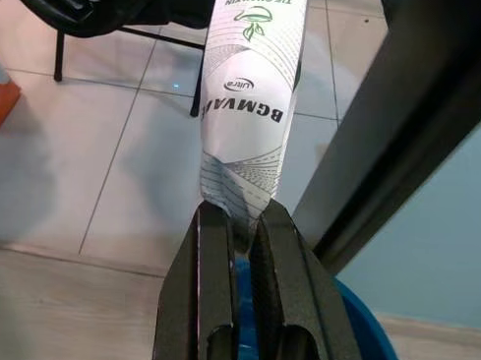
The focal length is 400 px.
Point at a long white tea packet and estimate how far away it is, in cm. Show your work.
Position in the image: (255, 77)
Edge pixels: (203, 61), (296, 74)
Size in the image = √((296 - 203)² + (74 - 61)²) = 94 px
Physical size ≈ 2.4 cm
Distance from the camera = focal length · physical size / size in the image = 400 · 2.4 / 94 = 10.2 cm
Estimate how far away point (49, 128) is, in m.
1.019
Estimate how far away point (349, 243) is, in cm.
54.4
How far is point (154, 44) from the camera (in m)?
1.255
